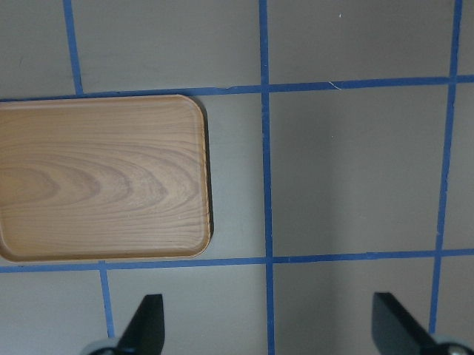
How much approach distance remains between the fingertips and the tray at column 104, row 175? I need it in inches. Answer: Estimated 12.4 in.
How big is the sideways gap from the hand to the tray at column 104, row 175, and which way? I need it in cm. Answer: 19.9 cm to the left, more or less.
